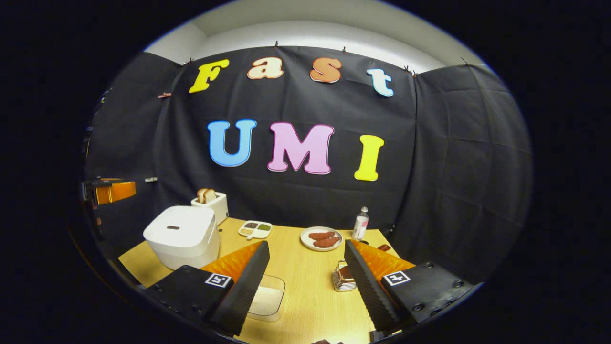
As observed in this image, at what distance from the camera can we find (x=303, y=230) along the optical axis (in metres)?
0.733

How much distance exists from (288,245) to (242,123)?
2.498ft

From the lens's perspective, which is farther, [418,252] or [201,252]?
[418,252]

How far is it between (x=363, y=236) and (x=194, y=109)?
1298mm

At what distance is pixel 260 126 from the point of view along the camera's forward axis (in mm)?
780

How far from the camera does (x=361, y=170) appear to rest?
2.937ft

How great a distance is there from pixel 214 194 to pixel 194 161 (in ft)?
1.077

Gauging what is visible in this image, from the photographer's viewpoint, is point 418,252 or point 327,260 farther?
point 418,252

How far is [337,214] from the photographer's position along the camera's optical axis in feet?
3.032

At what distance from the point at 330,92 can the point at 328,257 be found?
3.264 ft

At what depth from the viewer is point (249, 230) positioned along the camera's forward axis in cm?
68.7

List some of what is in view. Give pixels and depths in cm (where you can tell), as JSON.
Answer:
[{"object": "wire chopstick holder", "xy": [342, 280]}, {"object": "rice cooker", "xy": [184, 234]}, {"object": "wooden table", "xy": [305, 287], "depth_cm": 36.6}, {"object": "wooden spoon", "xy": [383, 247]}, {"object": "small bottle", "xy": [360, 222], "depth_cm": 68.1}]

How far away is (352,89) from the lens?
2.647 feet

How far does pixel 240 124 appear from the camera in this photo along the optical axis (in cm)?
75.8

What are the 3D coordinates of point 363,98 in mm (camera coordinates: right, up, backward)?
(379, 581, -829)

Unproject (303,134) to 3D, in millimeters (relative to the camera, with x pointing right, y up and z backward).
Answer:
(-15, 256, -814)

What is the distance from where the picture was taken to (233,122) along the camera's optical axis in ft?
2.449

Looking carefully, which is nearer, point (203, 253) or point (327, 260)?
point (203, 253)
